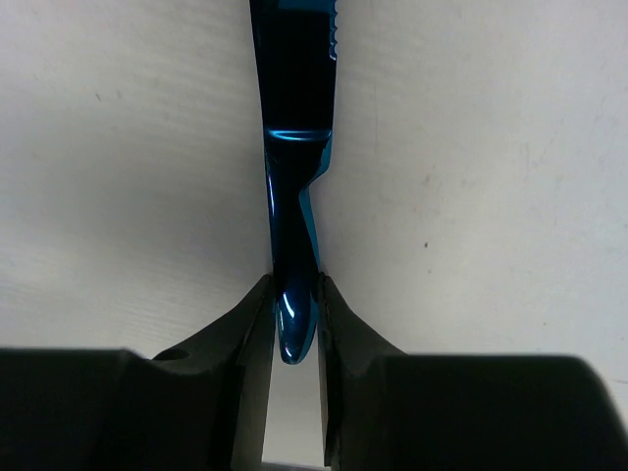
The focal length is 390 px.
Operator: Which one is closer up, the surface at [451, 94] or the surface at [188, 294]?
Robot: The surface at [451, 94].
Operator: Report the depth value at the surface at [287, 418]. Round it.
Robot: 9 in.
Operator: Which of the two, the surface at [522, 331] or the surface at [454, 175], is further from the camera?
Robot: The surface at [522, 331].
